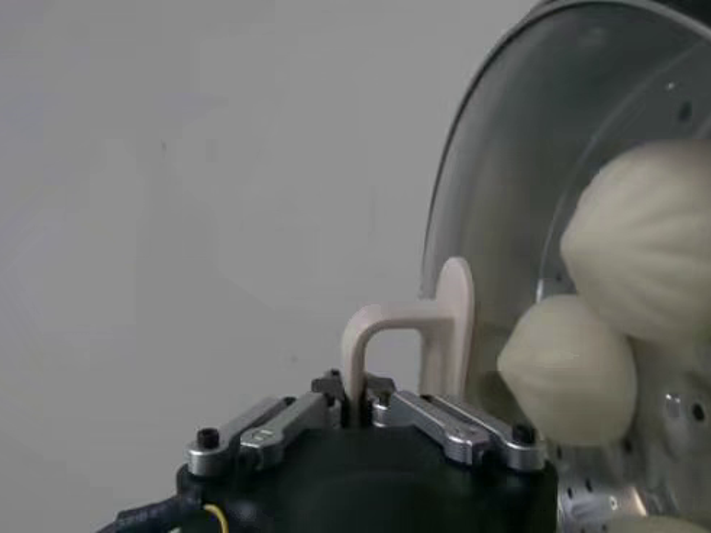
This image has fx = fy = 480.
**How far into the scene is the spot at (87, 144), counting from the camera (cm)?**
Its depth is about 47.3 cm.

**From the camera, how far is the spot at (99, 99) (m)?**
Maybe 0.466 m.

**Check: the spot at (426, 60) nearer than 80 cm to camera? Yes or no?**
Yes

